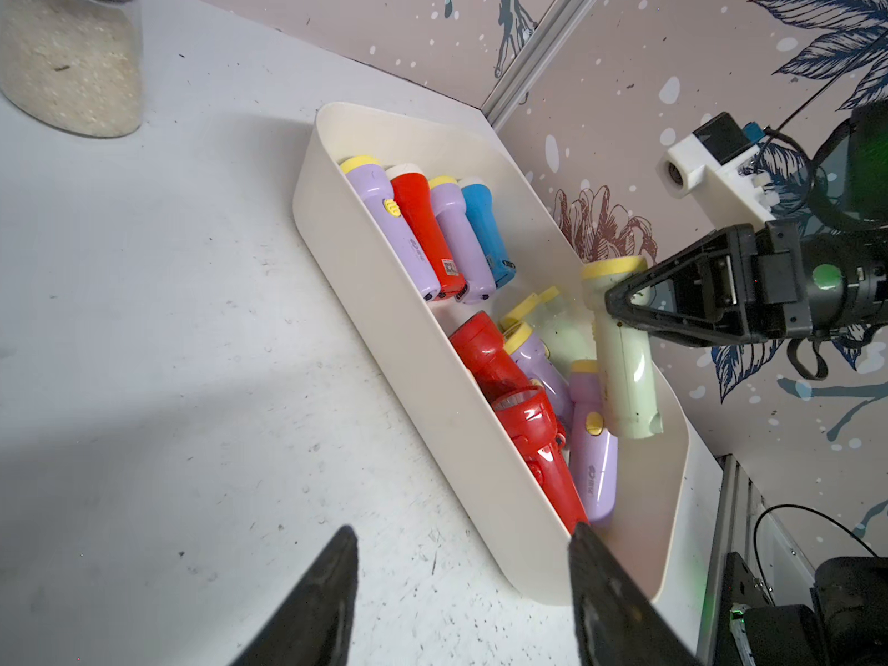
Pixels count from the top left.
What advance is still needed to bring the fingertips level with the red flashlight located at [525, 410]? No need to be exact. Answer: 13 cm
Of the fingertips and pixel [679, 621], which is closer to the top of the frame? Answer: the fingertips
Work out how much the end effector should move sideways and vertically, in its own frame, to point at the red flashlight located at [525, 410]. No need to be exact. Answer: right by 4 cm, down by 7 cm
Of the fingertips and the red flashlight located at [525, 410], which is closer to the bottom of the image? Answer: the fingertips
